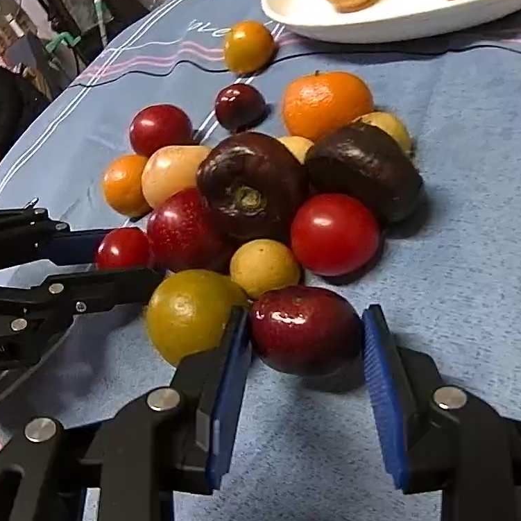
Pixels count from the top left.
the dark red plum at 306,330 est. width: 3.0 centimetres
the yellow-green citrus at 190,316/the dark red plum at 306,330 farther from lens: the yellow-green citrus
